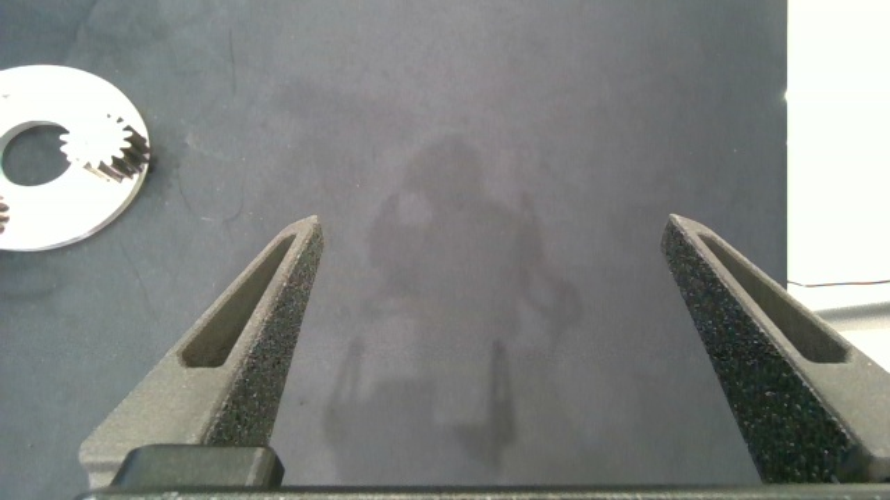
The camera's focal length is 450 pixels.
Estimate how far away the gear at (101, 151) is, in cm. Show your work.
Actual size: about 4.0 cm
Edges: (93, 172), (116, 118)
Size in pixels = sqrt((116 - 93)^2 + (172 - 118)^2) = 59 px
Distance from the camera = focal length * actual size / size in pixels = 450 * 4.0 / 59 = 30.5 cm
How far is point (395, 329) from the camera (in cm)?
32.5
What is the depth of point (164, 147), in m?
0.332
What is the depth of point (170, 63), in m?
0.348
